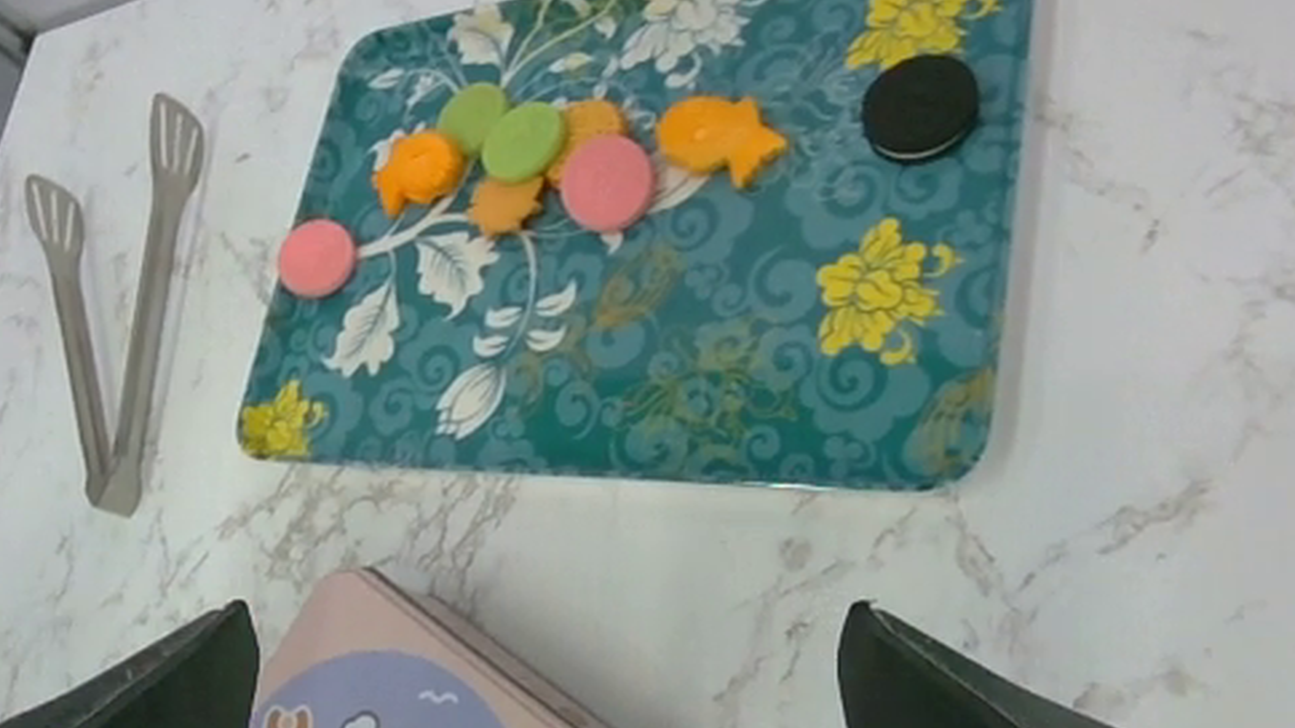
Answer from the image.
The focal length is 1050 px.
### Of the cookies at (533, 161) and the teal tray at (774, 354), which is smaller once you account for perspective?
the cookies

### From the teal tray at (774, 354) to the cookies at (533, 161): what is the 3D move in camera-relative left/right, up/down and forward/back? Report lengths in cm.
left: 10.1 cm, up: 10.1 cm, forward: 6.8 cm

